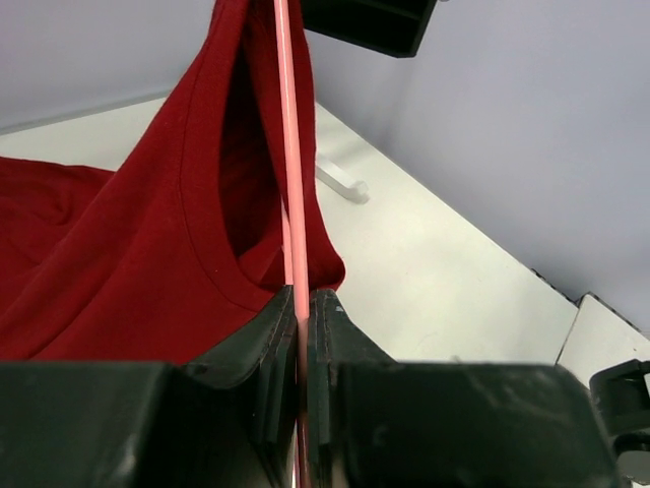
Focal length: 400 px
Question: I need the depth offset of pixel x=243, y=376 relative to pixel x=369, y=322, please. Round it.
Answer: approximately -17 inches

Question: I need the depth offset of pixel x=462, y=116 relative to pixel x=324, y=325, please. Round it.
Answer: approximately 22 inches

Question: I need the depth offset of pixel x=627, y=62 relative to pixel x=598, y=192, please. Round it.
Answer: approximately -3 inches

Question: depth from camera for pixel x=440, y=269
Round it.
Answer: approximately 23 inches

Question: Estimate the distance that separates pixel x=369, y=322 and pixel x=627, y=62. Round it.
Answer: approximately 18 inches

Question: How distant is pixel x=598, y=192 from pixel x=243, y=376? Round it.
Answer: approximately 27 inches

